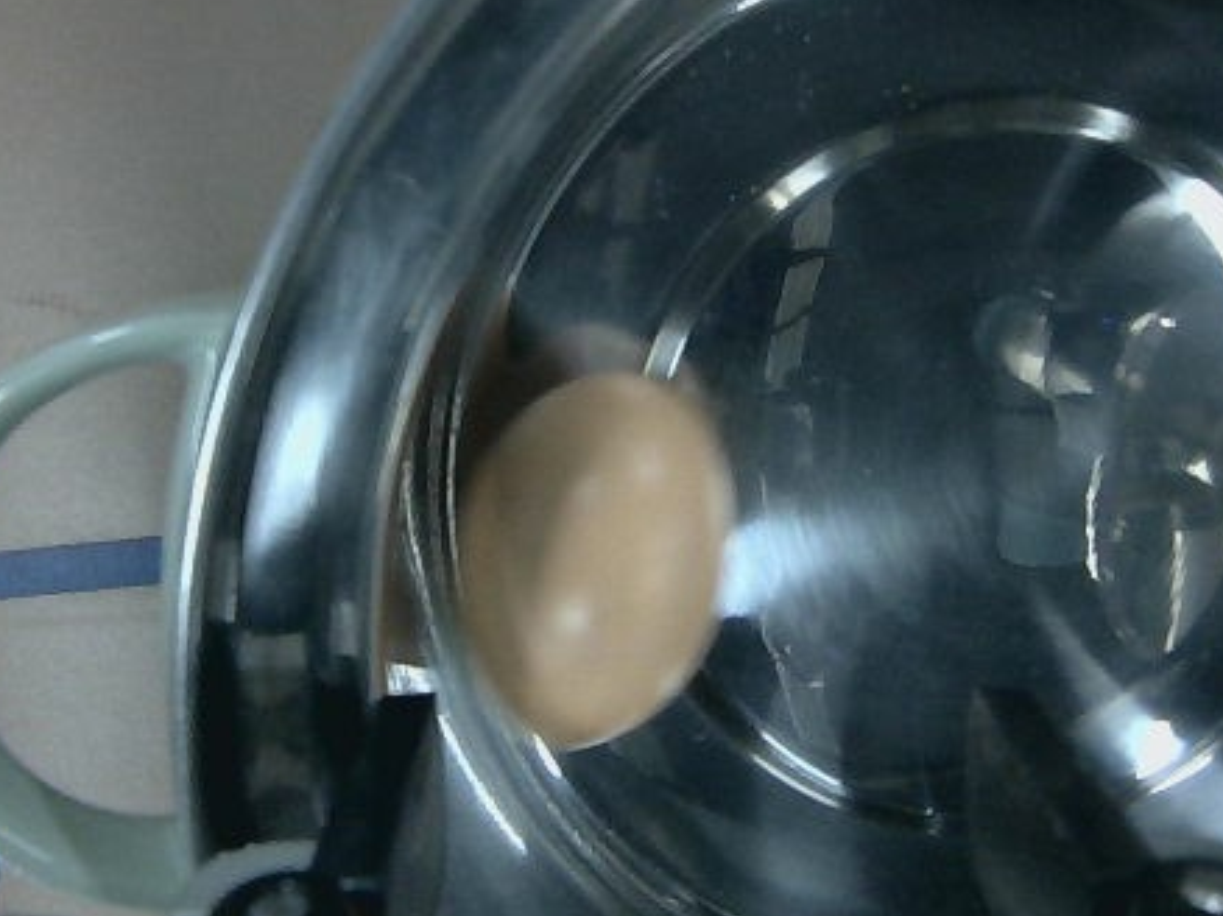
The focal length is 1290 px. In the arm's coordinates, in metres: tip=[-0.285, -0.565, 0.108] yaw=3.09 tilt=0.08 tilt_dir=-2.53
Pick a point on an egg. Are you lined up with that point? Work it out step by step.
Egg: pixel (598, 501)
Going straight down, the gripper lands at: (665, 662)
Error right in the picture ~ -0.009 m
Error up in the picture ~ 0.026 m
Picture right, in the arm's axes = (cos(yaw), sin(yaw)) = (cos(3.09), sin(3.09)) = (-0.999, 0.052)
Picture up, in the arm's axes = (-sin(yaw), cos(yaw)) = (-0.052, -0.999)
Move = error right * picture right + error up * picture up = -0.009 * (-0.999, 0.052) + 0.026 * (-0.052, -0.999) = (0.008, -0.026) m
Target = tip + move = (-0.285, -0.565) + (0.008, -0.026) = (-0.277, -0.591) m
Distance to move = sqrt(0.008**2 + (-0.026)**2) = 0.027 m
Lined up (within 0.02 m)? 0.027 >= 0.02, so no
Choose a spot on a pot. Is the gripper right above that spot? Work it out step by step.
Pot: pixel (964, 60)
Going straight down, the gripper lands at: (665, 662)
Error right in the picture ~ 0.057 m
Error up in the picture ~ 0.093 m
Picture right, in the arm's axes = (cos(yaw), sin(yaw)) = (cos(3.09), sin(3.09)) = (-0.999, 0.052)
Picture up, in the arm's axes = (-sin(yaw), cos(yaw)) = (-0.052, -0.999)
Move = error right * picture right + error up * picture up = 0.057 * (-0.999, 0.052) + 0.093 * (-0.052, -0.999) = (-0.062, -0.090) m
Target = tip + move = (-0.285, -0.565) + (-0.062, -0.090) = (-0.347, -0.655) m
Distance to move = sqrt((-0.062)**2 + (-0.090)**2) = 0.109 m
Lined up (within 0.02 m)? 0.109 >= 0.02, so no
